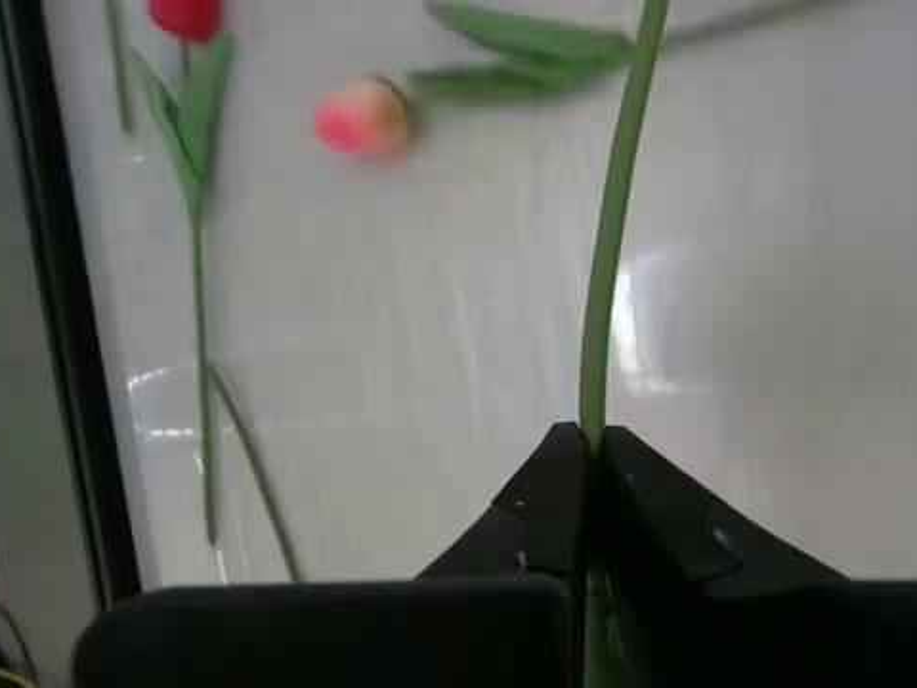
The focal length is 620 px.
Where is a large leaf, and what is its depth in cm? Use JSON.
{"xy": [209, 75], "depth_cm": 33.4}
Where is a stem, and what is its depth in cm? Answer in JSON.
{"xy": [216, 379], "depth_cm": 35.8}
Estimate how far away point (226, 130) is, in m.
0.341
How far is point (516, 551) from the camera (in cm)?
6.4
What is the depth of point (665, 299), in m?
0.262
